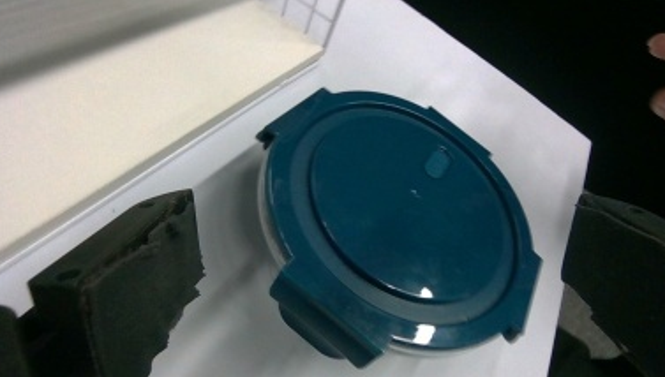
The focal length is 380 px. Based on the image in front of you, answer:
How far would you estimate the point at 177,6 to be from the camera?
11.58 inches

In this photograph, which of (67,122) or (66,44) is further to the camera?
(66,44)

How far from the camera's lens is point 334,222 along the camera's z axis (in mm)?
164

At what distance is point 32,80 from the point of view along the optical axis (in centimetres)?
21.6

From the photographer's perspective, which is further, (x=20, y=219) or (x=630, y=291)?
(x=20, y=219)

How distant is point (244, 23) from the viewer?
31.0 cm

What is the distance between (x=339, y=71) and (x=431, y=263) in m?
0.226

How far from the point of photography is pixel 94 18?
257 mm

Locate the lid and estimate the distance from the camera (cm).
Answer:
(399, 224), 17.6 cm

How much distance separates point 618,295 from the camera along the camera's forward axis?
0.240 ft

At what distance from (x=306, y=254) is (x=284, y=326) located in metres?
0.070

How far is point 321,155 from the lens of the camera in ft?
0.604

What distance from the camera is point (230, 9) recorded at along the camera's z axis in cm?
31.5

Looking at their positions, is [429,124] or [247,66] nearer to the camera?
[429,124]

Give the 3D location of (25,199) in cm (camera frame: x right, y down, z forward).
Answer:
(-14.2, 0.5, 18.1)

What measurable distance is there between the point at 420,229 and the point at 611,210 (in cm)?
10.5

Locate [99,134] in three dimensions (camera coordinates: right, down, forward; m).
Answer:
(-0.127, -0.029, 0.212)
